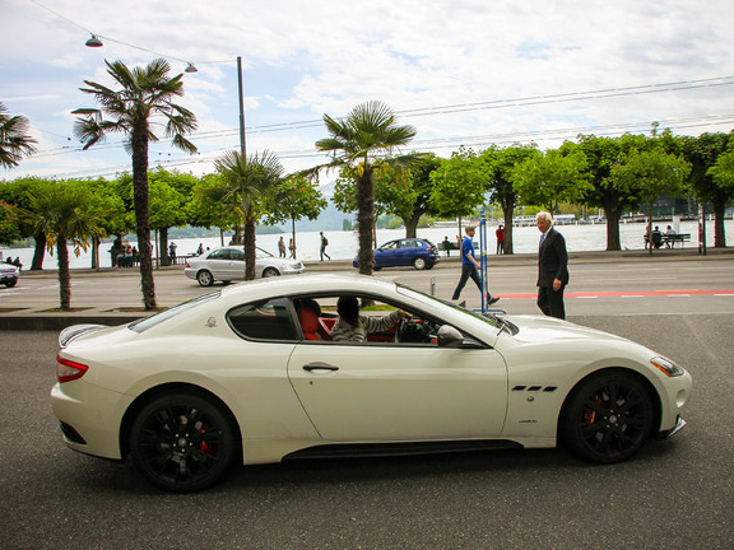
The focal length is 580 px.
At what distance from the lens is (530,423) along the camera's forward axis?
381cm

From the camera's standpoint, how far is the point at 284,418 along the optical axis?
370cm

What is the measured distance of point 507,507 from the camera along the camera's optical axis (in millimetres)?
3385

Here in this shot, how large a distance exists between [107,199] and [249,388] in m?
46.9

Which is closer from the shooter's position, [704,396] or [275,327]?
[275,327]

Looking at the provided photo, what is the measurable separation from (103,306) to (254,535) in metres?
13.1

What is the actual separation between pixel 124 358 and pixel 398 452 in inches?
74.4

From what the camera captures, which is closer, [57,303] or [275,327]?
[275,327]

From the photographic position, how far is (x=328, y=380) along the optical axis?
3.68 m

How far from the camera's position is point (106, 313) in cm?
1125

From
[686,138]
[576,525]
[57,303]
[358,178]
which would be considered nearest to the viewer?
[576,525]

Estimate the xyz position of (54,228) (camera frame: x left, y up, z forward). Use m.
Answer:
(6.73, 1.00, 12.42)

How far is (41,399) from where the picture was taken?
20.2ft

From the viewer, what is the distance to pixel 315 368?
3702 millimetres

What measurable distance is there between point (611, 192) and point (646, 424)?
36641 millimetres

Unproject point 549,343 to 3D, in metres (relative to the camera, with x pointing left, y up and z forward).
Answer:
(-1.26, -0.47, 3.96)

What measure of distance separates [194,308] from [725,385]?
516 centimetres

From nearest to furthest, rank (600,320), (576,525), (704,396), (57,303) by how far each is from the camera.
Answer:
(576,525), (704,396), (600,320), (57,303)

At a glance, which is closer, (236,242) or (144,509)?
(144,509)

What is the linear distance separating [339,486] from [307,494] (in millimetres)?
223

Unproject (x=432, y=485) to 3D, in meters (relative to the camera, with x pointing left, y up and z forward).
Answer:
(-0.42, -1.36, 3.72)

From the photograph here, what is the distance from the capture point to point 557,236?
788 cm

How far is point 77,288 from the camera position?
2357 centimetres
